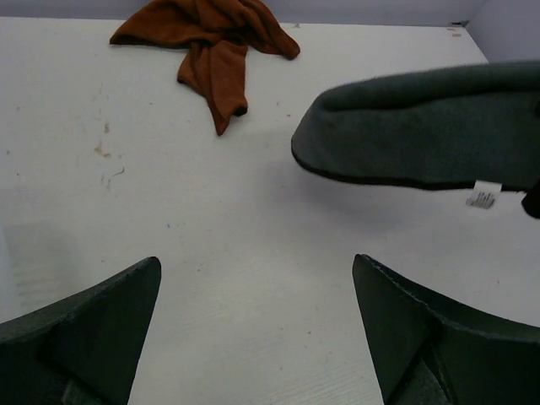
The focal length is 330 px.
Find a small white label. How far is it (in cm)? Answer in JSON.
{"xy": [486, 191], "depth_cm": 26.9}
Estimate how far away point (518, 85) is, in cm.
23.9
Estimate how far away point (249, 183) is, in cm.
43.7
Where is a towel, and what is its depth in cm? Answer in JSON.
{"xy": [218, 29], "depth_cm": 48.9}
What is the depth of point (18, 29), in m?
0.442
